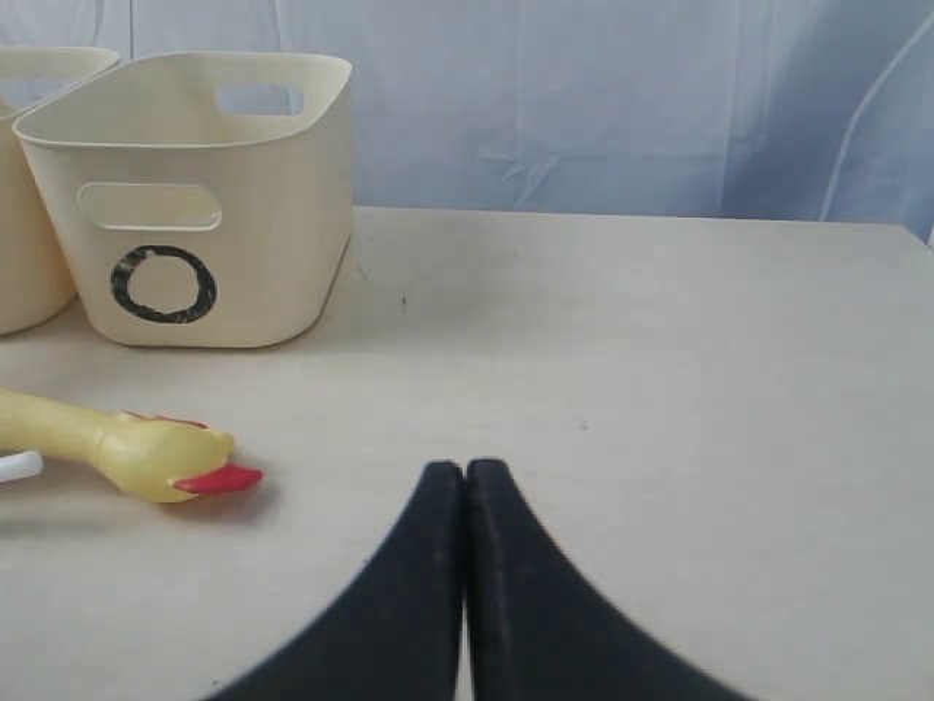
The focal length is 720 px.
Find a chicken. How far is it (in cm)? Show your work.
Pixel: (164, 460)
Endpoints: (121, 490), (134, 415)
Size in the image = √((134 - 121)² + (490 - 415)²) = 76 px
Actual size ≈ 3.7 cm
Distance from the camera = focal length · actual size / size in the image = 720 · 3.7 / 76 = 35.1 cm
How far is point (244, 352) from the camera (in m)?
0.485
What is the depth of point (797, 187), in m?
0.808
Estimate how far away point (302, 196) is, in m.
0.446
